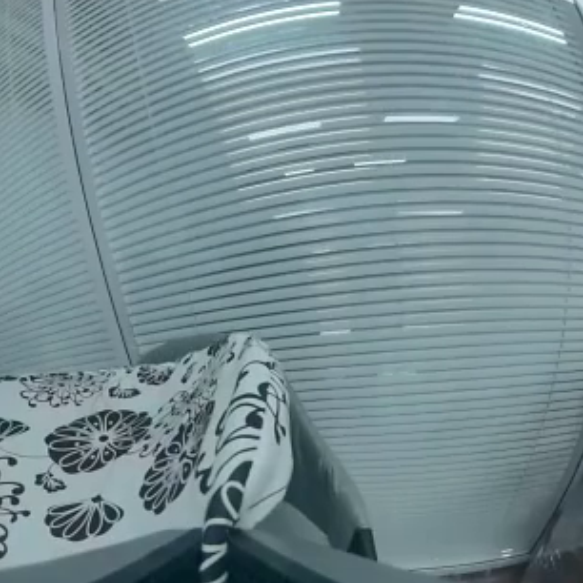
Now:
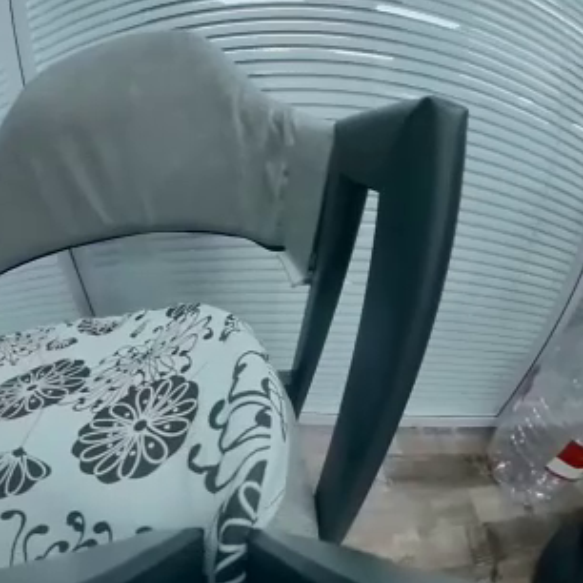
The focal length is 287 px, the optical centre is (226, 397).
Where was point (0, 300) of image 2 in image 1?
hidden
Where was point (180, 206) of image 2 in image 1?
hidden
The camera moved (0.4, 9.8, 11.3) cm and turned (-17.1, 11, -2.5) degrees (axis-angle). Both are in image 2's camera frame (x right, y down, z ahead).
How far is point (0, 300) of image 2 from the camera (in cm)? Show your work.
Same point in image 1: hidden, so can't triangulate
Estimated depth ~ 56.7 cm
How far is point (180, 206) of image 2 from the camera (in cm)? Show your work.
Same point in image 1: hidden, so can't triangulate
Estimated depth ~ 26.8 cm
